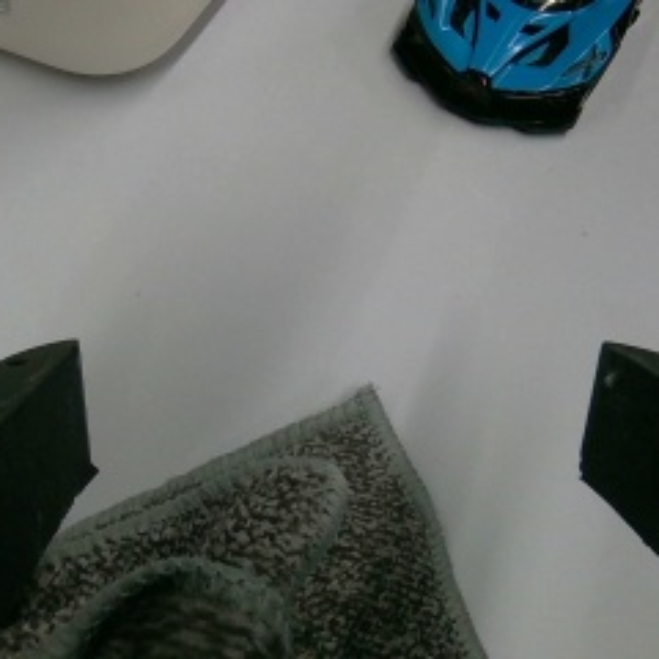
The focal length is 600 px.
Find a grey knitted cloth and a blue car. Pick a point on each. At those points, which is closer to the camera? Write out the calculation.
Grey knitted cloth: pixel (267, 558), depth ≈ 9.9 cm
Blue car: pixel (512, 59), depth ≈ 18.8 cm
Comparison: 9.9 < 18.8
Closer to the camera: grey knitted cloth
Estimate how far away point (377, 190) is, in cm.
18.8
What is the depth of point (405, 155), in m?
0.195
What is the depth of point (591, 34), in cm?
18.7
